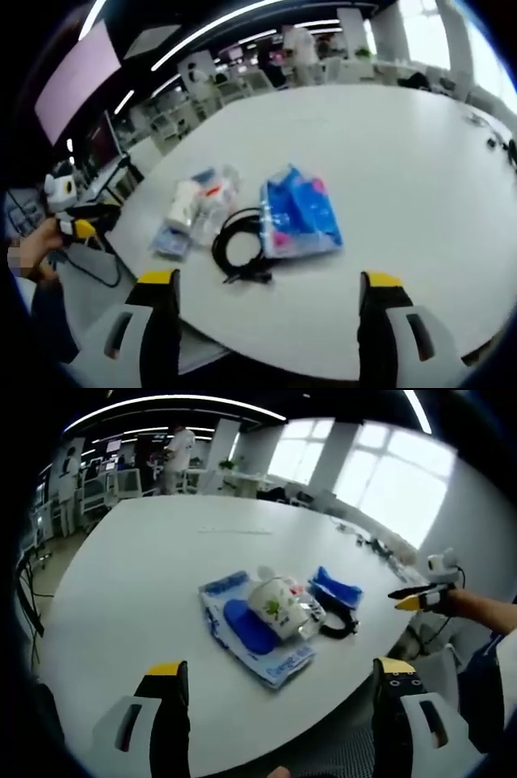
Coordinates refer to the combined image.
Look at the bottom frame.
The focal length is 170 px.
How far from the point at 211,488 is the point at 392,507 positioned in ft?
9.816

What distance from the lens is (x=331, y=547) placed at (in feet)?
2.468

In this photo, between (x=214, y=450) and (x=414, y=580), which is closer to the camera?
(x=414, y=580)

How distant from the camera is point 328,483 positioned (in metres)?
2.578

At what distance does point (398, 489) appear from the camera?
5.351 feet

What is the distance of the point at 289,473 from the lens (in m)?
3.309

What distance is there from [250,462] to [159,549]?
5772mm

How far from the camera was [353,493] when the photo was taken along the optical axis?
226.0 cm

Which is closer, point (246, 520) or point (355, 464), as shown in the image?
point (246, 520)

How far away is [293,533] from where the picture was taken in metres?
0.734

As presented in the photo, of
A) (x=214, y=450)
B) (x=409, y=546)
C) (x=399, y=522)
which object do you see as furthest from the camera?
(x=214, y=450)

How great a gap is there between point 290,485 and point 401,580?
8.770ft

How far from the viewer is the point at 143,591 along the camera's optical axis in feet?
0.843

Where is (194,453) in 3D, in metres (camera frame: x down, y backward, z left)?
(-4.326, -3.691, 2.584)

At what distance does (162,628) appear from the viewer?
222 mm

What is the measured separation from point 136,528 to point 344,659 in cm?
70.0

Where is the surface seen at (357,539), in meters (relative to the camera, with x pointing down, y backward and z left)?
(-0.380, -1.145, -0.620)

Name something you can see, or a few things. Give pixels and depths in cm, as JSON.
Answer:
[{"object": "white mug", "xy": [280, 604], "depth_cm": 24.7}, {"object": "blue-and-white pouch", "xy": [278, 668], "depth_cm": 22.2}, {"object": "tabletop", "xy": [146, 568], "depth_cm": 30.3}]
